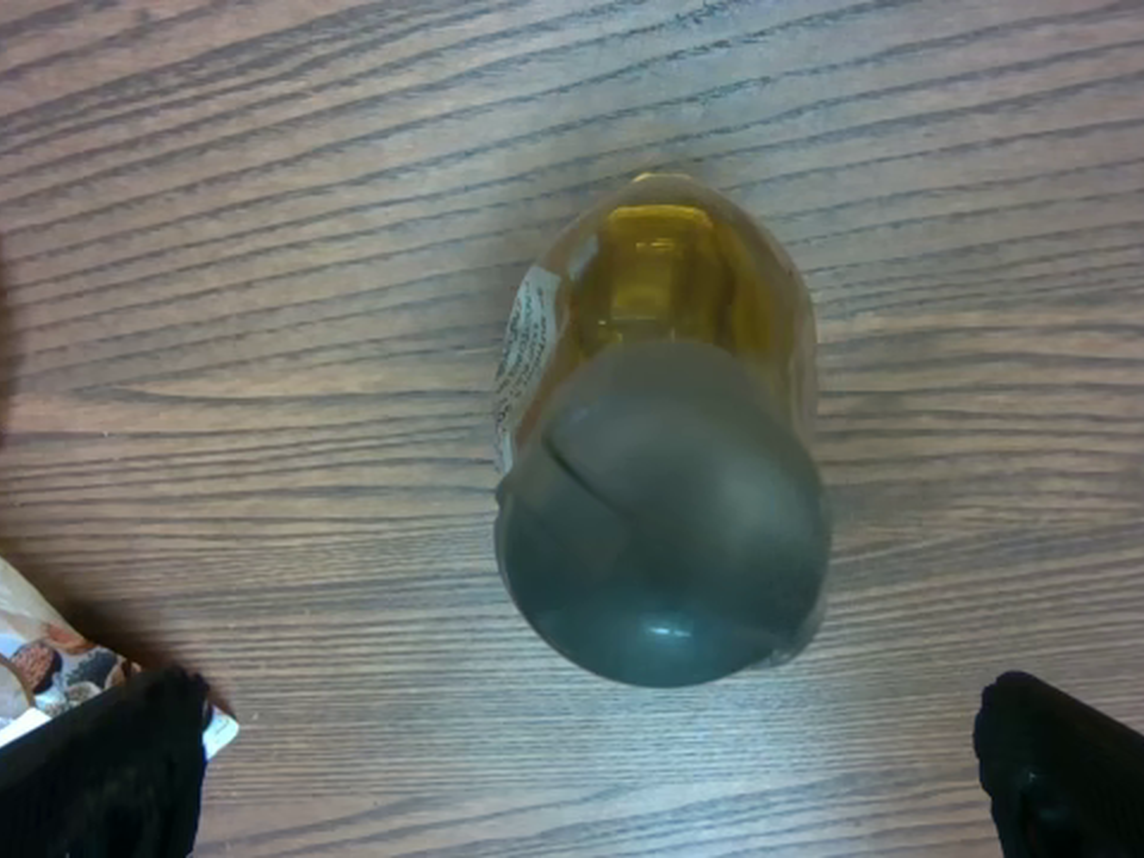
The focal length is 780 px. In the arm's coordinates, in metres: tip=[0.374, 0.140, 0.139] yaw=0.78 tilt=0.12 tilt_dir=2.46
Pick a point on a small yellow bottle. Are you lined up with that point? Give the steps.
Small yellow bottle: at (661, 525)
Where the gripper would land: (620, 395)
Error right in the picture ≈ 0.005 m
Error up in the picture ≈ 0.034 m, ignoring height (the point only appears below the landing spot because of the viewpoint)
Picture right, in the arm's axes = (cos(yaw), sin(yaw)) = (cos(0.78), sin(0.78)) = (0.711, 0.703)
Picture up, in the arm's axes = (-sin(yaw), cos(yaw)) = (-0.703, 0.711)
Move = error right × picture right + error up × picture up = 0.005 × (0.711, 0.703) + 0.034 × (-0.703, 0.711) = (-0.020, 0.028) m
New position = tip + move = (0.374, 0.140) + (-0.020, 0.028) = (0.354, 0.168) m
Length of the move = √((-0.020)² + 0.028²) = 0.034 m
Lined up (within 0.02 m)? 0.034 ≥ 0.02, so no
